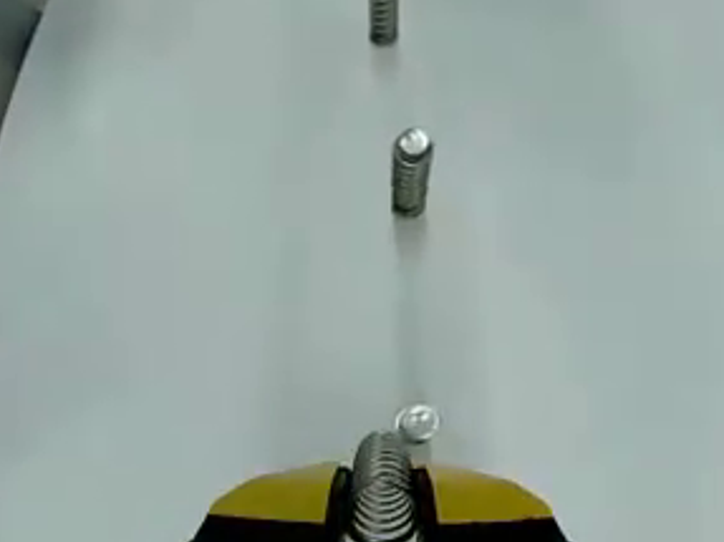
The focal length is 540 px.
(1) how far the surface at (36, 34) from the surface at (631, 187)
Solution: 404mm
(2) The surface at (329, 283) closer than 200mm to the lens? (Y/N)
Solution: N
(3) From the surface at (74, 149), how far is the surface at (362, 51)?
Solution: 176mm
(4) Which is closer to the camera if you compare the surface at (36, 34) and the surface at (631, 187)?
Solution: the surface at (631, 187)
(5) How much is the distance from the surface at (314, 46) to the surface at (394, 263)?
Solution: 138mm
(6) please estimate depth for the surface at (74, 149)
Solution: 271mm
